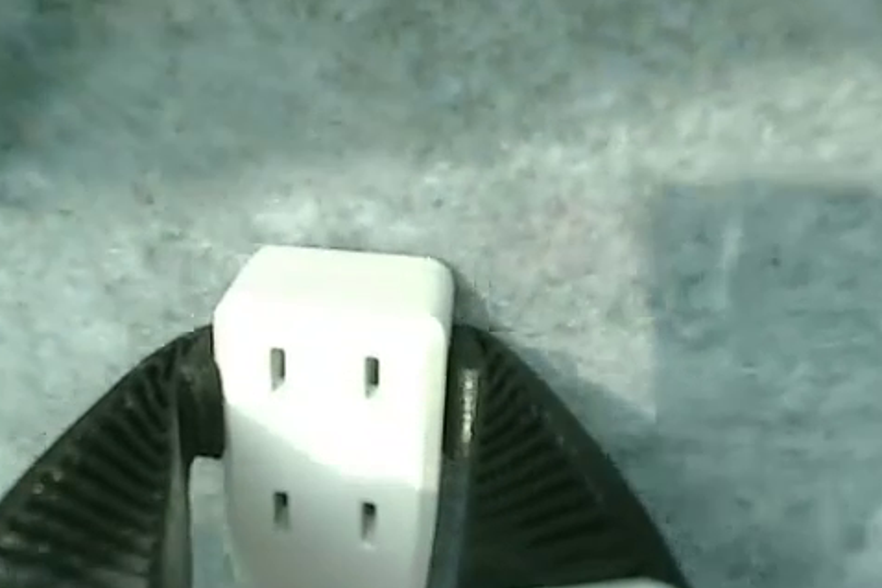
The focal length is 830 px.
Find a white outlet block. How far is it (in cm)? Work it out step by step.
Pixel: (331, 338)
Opposite edges: (228, 426), (440, 442)
Size in the image = sqrt((440 - 228)^2 + (442 - 426)^2) = 213 px
True size ≈ 2.7 cm
Distance = focal length * true size / size in the image = 830 * 2.7 / 213 = 10.5 cm
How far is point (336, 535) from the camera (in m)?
0.112
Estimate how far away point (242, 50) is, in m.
0.113
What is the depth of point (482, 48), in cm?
11.0
